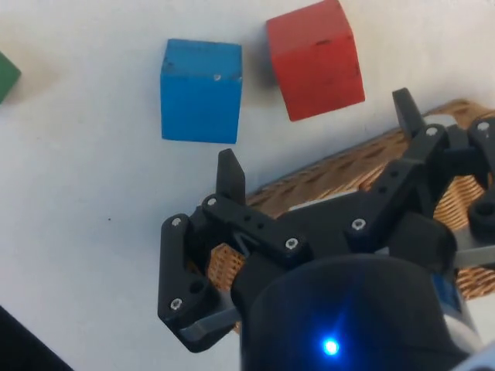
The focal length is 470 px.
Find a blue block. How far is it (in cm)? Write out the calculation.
Position in the image: (201, 91)
Opposite edges: (197, 141), (203, 42)
Span in the image = sqrt((203 - 197)^2 + (141 - 42)^2) = 99 px
Physical span ≈ 6.6 cm
Depth = focal length * physical span / span in the image = 470 * 6.6 / 99 = 31.3 cm
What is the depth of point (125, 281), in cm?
49.7
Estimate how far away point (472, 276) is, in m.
0.42
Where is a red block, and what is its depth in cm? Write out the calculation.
Position in the image: (315, 59)
Opposite edges: (273, 71), (355, 47)
Span in the image = sqrt((355 - 273)^2 + (71 - 47)^2) = 85 px
Physical span ≈ 4.9 cm
Depth = focal length * physical span / span in the image = 470 * 4.9 / 85 = 27.1 cm
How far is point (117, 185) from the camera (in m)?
0.41
